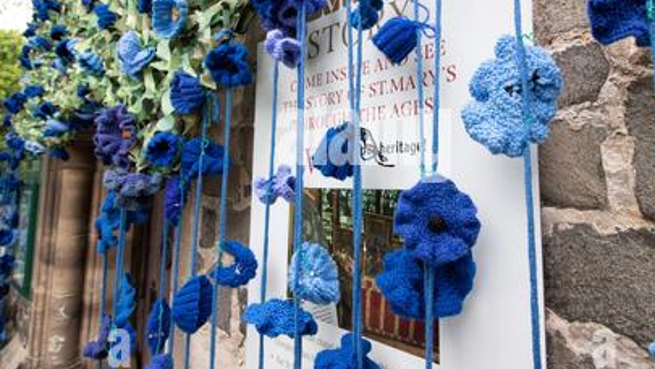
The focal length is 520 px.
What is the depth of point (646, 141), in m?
0.486
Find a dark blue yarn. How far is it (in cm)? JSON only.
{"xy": [633, 7], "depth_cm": 39.4}
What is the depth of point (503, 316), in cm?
53.2
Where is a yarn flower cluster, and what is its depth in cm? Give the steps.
Location: (508, 101)
Endpoints: (490, 151), (534, 47)
Size in the image = √((534 - 490)² + (151 - 47)²) = 113 px
Actual size ≈ 9.7 cm
Depth = focal length · actual size / size in the image = 520 · 9.7 / 113 = 44.6 cm
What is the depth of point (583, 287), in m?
0.513
